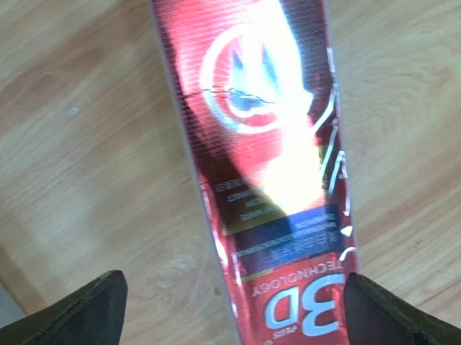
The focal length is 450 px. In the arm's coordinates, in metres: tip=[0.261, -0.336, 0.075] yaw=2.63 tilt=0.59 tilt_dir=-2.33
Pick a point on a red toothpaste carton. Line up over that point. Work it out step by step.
Red toothpaste carton: pixel (261, 132)
Going straight down, the gripper lands at: (225, 260)
Error right in the picture ≈ 0.013 m
Error up in the picture ≈ 0.049 m
Picture right, in the arm's axes = (cos(yaw), sin(yaw)) = (cos(2.63), sin(2.63)) = (-0.872, 0.490)
Picture up, in the arm's axes = (-sin(yaw), cos(yaw)) = (-0.490, -0.872)
Move = error right · picture right + error up · picture up = 0.013 · (-0.872, 0.490) + 0.049 · (-0.490, -0.872) = (-0.035, -0.036) m
Target = tip + move = (0.261, -0.336) + (-0.035, -0.036) = (0.226, -0.372) m
Distance to move = √((-0.035)² + (-0.036)²) = 0.050 m
Already lined up (within 0.02 m)? 0.050 ≥ 0.02, so no
